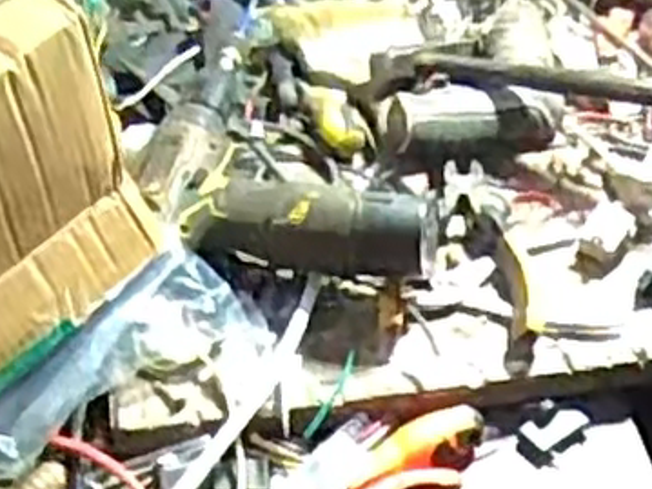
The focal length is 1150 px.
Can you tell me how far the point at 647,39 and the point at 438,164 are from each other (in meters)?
0.225

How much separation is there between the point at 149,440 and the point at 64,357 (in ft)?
0.223

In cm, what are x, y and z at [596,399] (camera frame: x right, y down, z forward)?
(15.1, 8.7, 65.9)

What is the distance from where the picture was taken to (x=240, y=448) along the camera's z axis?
2.035 feet

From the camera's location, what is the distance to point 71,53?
0.549m

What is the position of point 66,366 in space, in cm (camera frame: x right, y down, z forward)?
(-14.1, 6.6, 61.6)

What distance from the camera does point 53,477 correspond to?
60.9cm

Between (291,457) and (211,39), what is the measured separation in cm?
33.8

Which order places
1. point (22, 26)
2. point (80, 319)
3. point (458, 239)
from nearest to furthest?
point (22, 26), point (80, 319), point (458, 239)

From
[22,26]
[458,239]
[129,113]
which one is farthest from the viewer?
[129,113]

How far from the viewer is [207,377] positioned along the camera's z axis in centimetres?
65.0

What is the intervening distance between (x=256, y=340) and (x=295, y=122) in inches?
9.01

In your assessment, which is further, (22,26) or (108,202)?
(108,202)

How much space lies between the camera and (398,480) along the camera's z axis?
1.958 ft

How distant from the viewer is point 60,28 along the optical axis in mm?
538

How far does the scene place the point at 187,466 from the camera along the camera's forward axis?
60.9 cm

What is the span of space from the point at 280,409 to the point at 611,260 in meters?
0.224

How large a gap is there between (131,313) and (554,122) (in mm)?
333

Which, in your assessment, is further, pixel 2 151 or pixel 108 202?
pixel 108 202

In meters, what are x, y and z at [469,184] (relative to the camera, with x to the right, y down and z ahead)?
(0.092, -0.039, 0.749)

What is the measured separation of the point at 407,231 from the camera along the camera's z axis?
64.2 cm

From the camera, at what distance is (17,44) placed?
1.728 feet

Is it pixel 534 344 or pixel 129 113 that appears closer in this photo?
pixel 534 344
